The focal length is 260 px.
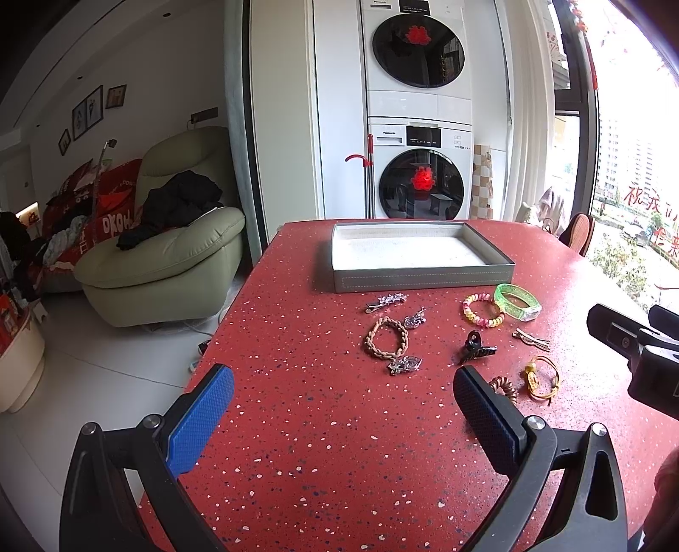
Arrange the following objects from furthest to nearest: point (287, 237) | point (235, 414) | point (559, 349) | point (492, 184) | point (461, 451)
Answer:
point (492, 184), point (287, 237), point (559, 349), point (235, 414), point (461, 451)

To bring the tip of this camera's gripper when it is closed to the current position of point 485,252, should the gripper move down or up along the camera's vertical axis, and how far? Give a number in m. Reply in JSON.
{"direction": "up", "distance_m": 0.106}

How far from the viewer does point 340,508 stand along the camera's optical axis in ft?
0.450

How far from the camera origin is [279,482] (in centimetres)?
15.5

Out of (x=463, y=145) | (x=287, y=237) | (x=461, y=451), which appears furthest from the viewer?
(x=463, y=145)

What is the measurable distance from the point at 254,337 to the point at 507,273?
1.250 ft

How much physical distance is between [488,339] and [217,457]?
307mm

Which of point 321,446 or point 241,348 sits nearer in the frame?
point 321,446

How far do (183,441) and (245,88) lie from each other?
1.291 meters

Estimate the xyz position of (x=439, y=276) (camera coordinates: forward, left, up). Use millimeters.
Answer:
(357, -140, 20)

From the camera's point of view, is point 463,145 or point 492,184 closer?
point 463,145

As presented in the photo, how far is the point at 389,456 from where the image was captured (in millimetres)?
171

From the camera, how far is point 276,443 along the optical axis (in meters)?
0.186

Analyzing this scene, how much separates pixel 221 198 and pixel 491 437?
1569mm

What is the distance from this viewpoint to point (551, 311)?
29.9 cm

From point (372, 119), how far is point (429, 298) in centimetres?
120.0

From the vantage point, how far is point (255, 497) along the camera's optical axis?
0.143 metres

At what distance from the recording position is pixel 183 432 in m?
0.064

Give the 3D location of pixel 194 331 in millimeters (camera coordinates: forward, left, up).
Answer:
(1139, 730, -205)

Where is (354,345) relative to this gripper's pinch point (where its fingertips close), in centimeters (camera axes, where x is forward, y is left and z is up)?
(15.2, -1.3, -2.5)

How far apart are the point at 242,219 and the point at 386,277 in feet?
3.276

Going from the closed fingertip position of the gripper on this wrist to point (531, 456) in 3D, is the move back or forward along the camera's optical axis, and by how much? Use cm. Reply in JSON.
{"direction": "back", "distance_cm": 8.3}

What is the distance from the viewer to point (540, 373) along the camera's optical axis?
0.214 metres

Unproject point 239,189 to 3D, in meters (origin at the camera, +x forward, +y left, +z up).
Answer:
(1.126, 0.491, 0.484)

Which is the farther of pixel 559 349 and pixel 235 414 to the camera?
pixel 559 349

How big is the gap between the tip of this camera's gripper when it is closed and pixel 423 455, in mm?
119

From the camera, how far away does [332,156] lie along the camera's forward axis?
129.4cm
